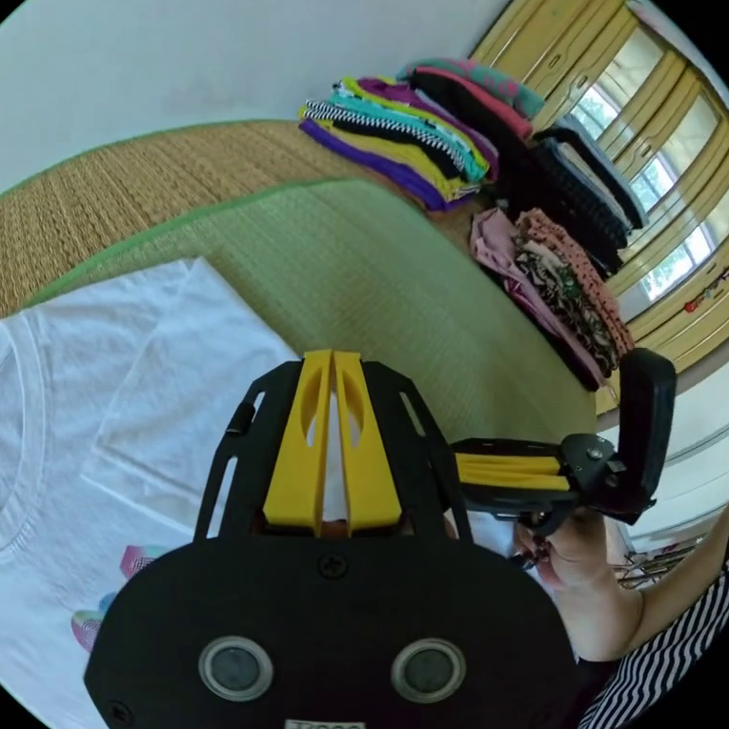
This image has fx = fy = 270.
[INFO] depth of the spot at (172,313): 16.8 cm
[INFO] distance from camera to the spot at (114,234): 16.7 cm
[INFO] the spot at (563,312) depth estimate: 42.8 cm
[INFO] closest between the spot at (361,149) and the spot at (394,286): the spot at (394,286)
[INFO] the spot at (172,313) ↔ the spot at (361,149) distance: 46.8 cm
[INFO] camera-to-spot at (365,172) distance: 43.8 cm
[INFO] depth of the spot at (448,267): 39.4 cm
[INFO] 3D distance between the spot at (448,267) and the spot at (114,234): 43.5 cm
